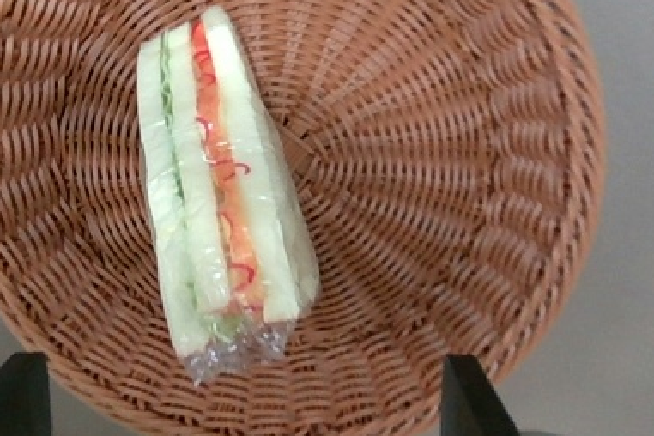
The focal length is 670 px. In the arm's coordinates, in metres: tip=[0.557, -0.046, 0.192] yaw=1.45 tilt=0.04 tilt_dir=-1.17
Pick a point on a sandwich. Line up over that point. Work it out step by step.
Sandwich: at (224, 205)
Spot straight below the gripper: (271, 259)
Error right in the picture ≈ -0.018 m
Error up in the picture ≈ 0.017 m
Picture right, in the arm's axes = (cos(yaw), sin(yaw)) = (cos(1.45), sin(1.45)) = (0.121, 0.993)
Picture up, in the arm's axes = (-sin(yaw), cos(yaw)) = (-0.993, 0.121)
Move = error right × picture right + error up × picture up = -0.018 × (0.121, 0.993) + 0.017 × (-0.993, 0.121) = (-0.019, -0.016) m
Goal = tip + move = (0.557, -0.046) + (-0.019, -0.016) = (0.538, -0.062) m
Length of the move = √((-0.019)² + (-0.016)²) = 0.025 m
Lined up before the move (within 0.02 m)? 0.025 ≥ 0.02, so no
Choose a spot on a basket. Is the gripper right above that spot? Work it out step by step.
Basket: at (469, 72)
Spot straight below the gripper: (271, 259)
Error right in the picture ≈ 0.092 m
Error up in the picture ≈ 0.059 m
Picture right, in the arm's axes = (cos(yaw), sin(yaw)) = (cos(1.45), sin(1.45)) = (0.121, 0.993)
Picture up, in the arm's axes = (-sin(yaw), cos(yaw)) = (-0.993, 0.121)
Move = error right × picture right + error up × picture up = 0.092 × (0.121, 0.993) + 0.059 × (-0.993, 0.121) = (-0.047, 0.098) m
Goal = tip + move = (0.557, -0.046) + (-0.047, 0.098) = (0.510, 0.052) m
Length of the move = √((-0.047)² + 0.098²) = 0.109 m
Lined up (within 0.02 m)? 0.109 ≥ 0.02, so no
